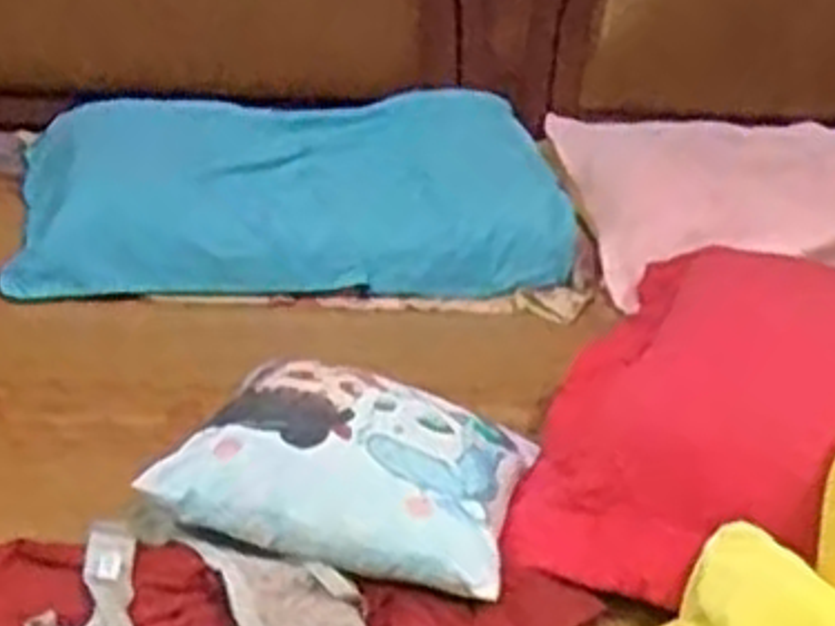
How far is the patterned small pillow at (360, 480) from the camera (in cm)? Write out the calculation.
Endpoints: (136, 477), (502, 578)
Physical size ~ 33.6 cm
Apparent size = sqrt((502 - 136)**2 + (578 - 477)**2) = 380 px
Focal length ~ 1310 px
Depth = focal length * physical size / apparent size = 1310 * 33.6 / 380 = 115.8 cm
